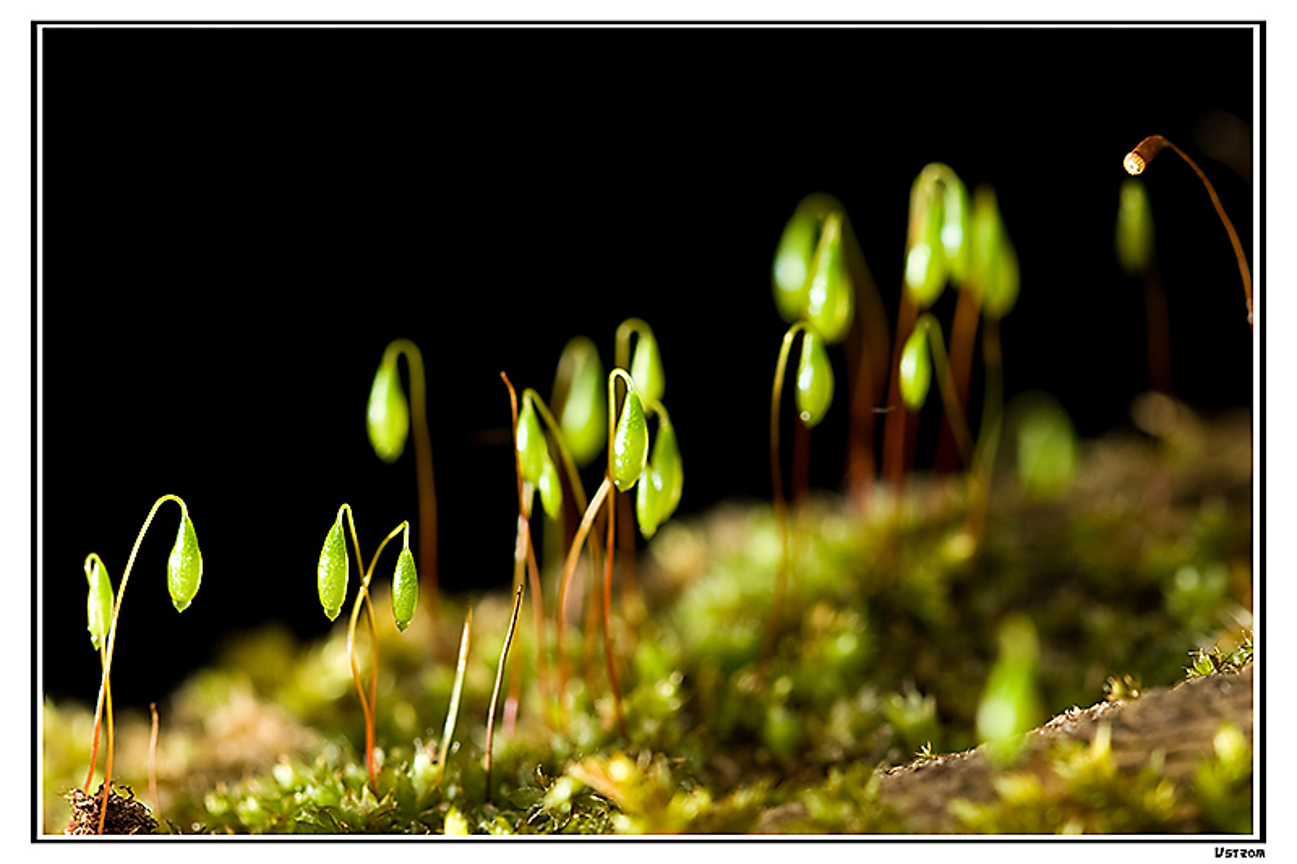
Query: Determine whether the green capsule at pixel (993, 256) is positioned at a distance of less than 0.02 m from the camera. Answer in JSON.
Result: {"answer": false}
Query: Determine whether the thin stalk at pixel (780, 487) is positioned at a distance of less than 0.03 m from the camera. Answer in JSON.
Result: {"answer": false}
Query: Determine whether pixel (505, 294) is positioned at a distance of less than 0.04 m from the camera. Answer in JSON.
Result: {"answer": false}
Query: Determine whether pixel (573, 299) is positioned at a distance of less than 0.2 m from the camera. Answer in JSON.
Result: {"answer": true}
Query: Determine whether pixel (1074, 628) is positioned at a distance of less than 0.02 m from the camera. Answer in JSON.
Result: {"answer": false}
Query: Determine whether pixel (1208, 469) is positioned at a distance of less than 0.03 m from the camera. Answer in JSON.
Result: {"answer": false}
